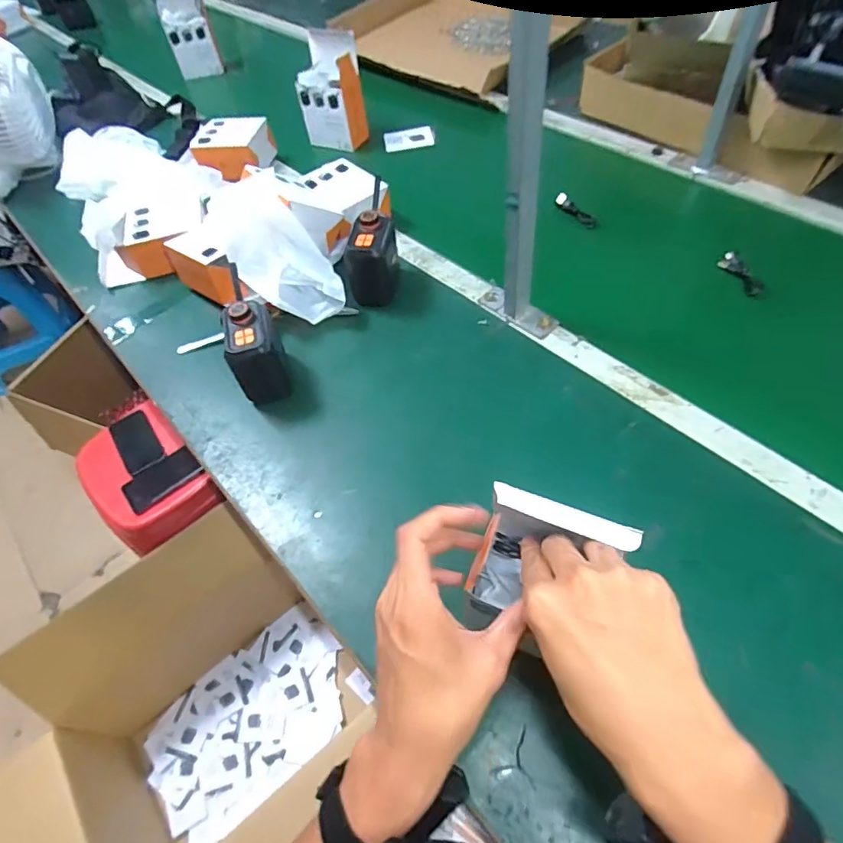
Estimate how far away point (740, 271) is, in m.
0.680
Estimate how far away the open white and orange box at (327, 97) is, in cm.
93.4
